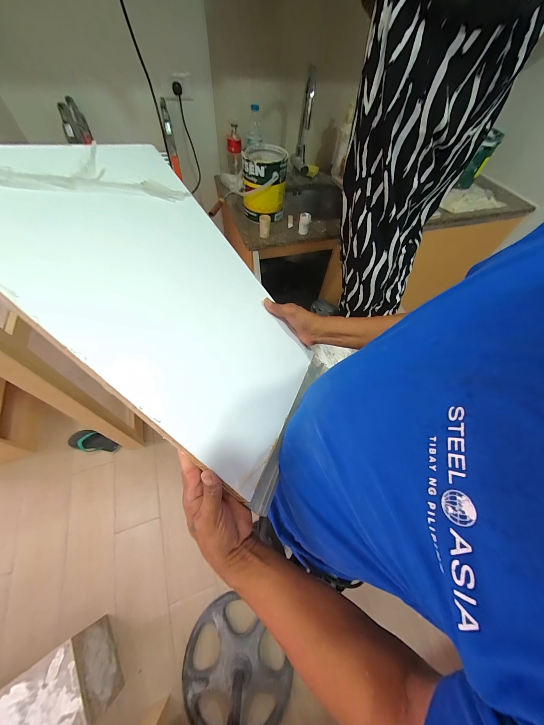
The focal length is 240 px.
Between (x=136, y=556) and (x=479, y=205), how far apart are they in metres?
2.243

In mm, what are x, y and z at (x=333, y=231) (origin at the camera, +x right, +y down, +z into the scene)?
(251, -538, 997)

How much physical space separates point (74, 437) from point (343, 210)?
1606mm

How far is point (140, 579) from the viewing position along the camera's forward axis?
1057 mm

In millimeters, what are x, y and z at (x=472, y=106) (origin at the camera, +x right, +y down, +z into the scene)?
(388, -497, 472)

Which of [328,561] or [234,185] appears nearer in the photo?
[328,561]

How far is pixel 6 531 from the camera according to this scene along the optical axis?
3.548ft

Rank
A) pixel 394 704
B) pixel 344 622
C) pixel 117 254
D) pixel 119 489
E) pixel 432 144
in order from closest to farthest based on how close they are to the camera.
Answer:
1. pixel 394 704
2. pixel 344 622
3. pixel 117 254
4. pixel 432 144
5. pixel 119 489

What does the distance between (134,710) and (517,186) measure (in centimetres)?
276.6

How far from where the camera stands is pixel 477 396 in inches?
5.78

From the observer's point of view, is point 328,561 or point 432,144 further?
point 432,144

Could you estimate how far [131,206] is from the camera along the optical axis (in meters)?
0.368

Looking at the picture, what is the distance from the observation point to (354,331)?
19.08 inches

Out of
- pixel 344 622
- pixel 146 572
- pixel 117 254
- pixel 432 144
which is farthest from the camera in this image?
pixel 146 572

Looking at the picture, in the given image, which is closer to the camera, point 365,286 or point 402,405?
point 402,405

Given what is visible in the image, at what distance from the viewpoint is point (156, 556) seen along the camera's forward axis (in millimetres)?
1100

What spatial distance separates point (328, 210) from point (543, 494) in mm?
1663

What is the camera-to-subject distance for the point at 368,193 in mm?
620

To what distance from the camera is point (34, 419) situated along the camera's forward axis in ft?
3.867

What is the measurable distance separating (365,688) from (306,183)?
1.528 m

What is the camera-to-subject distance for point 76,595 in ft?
3.318

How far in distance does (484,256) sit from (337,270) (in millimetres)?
923

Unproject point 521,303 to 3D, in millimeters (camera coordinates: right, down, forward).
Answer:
(169, -40, 165)
